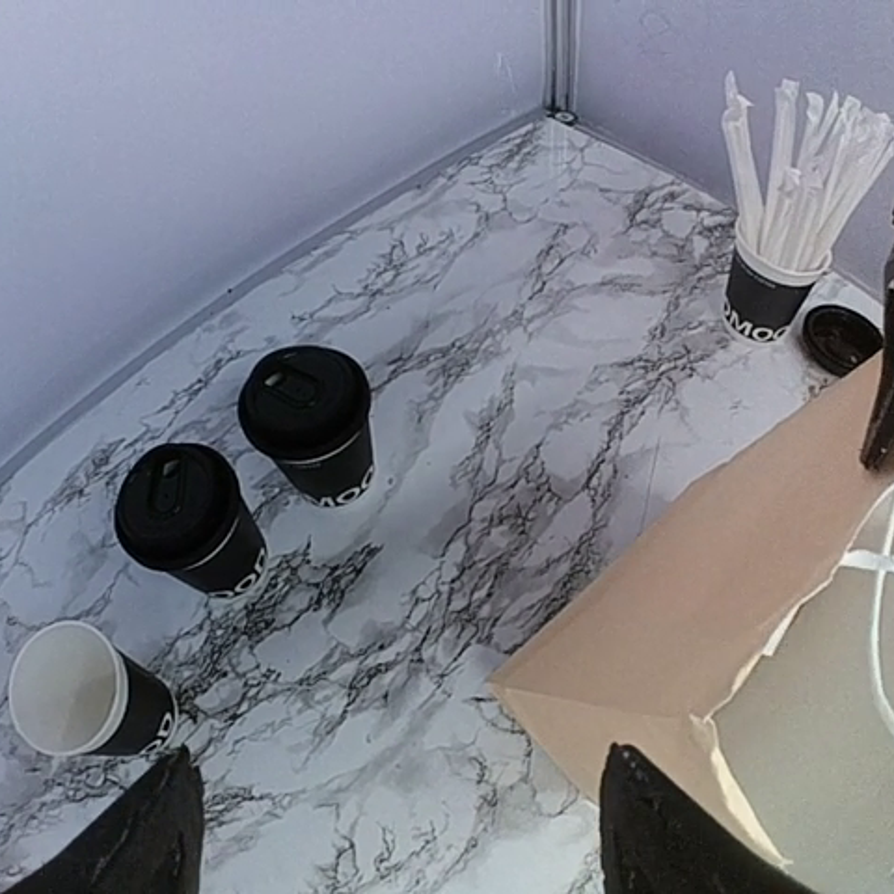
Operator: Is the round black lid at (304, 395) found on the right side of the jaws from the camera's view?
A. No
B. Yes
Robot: A. No
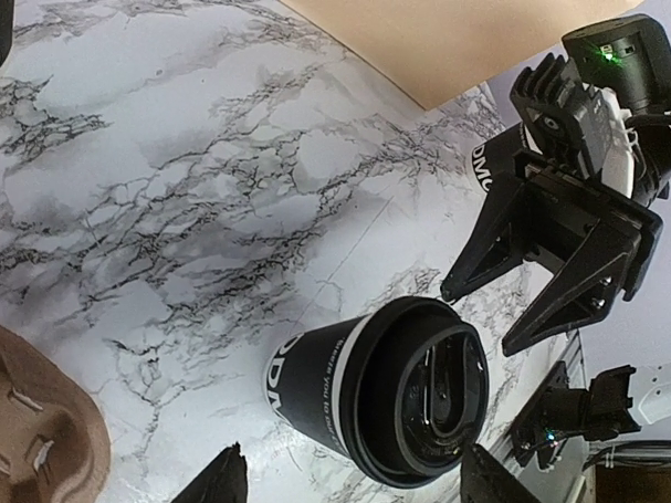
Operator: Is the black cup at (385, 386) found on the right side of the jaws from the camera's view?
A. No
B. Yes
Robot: B. Yes
